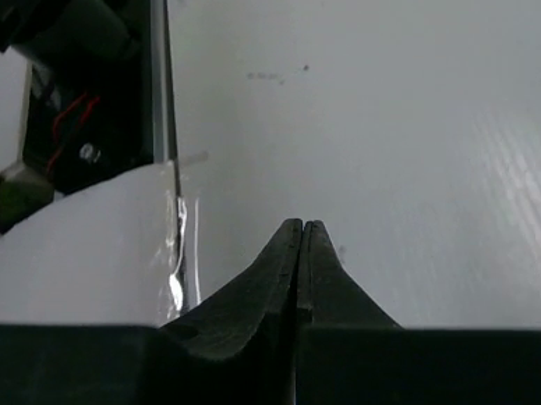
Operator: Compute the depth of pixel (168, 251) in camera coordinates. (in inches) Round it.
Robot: 12
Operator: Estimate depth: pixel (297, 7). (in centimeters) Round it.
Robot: 33
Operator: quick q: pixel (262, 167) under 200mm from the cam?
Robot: No
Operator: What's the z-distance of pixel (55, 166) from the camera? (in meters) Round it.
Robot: 0.37
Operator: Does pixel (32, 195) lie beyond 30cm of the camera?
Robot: Yes
